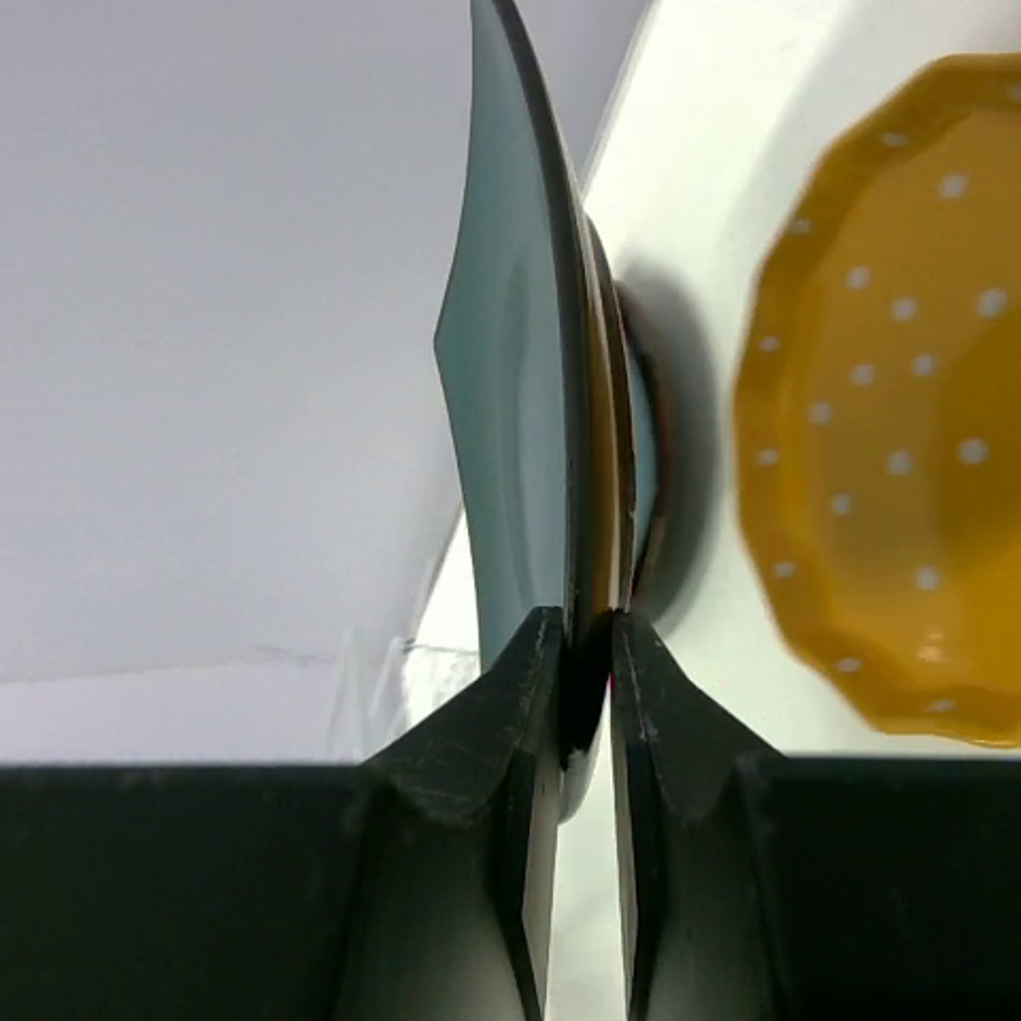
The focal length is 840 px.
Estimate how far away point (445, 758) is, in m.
0.080
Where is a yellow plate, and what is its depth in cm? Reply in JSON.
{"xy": [1007, 388], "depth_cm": 23.2}
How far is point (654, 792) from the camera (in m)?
0.071
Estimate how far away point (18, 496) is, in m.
0.710
